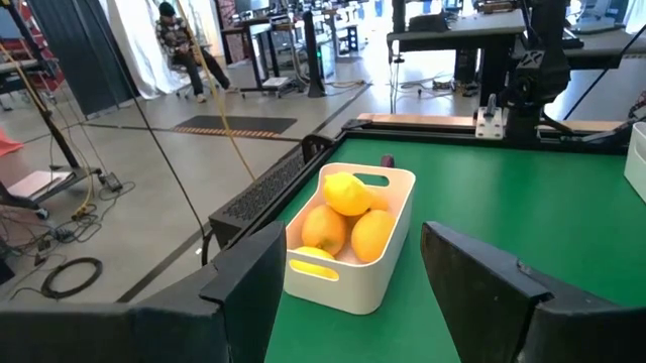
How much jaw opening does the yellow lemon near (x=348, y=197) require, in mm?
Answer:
57 millimetres
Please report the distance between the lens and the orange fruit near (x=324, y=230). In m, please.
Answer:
Roughly 0.403 metres from the viewpoint.
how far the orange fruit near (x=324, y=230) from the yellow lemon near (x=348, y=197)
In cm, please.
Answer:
Roughly 5.1 centimetres.
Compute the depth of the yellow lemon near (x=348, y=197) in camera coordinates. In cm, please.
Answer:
The camera is 40.6 centimetres from the yellow lemon near (x=348, y=197).
